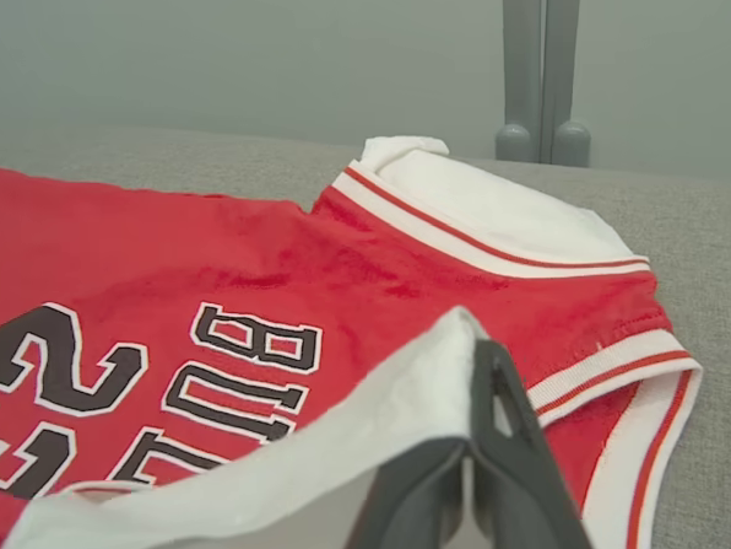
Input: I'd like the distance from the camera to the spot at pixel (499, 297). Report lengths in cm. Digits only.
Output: 26.0
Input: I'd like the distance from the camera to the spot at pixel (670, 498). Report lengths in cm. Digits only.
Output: 18.6
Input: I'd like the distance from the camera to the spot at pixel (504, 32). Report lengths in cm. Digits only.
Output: 58.1
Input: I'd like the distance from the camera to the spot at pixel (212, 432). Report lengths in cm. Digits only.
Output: 23.1
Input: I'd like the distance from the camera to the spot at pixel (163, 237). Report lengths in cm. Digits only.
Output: 32.0
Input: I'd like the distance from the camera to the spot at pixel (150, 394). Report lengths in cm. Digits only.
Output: 24.9
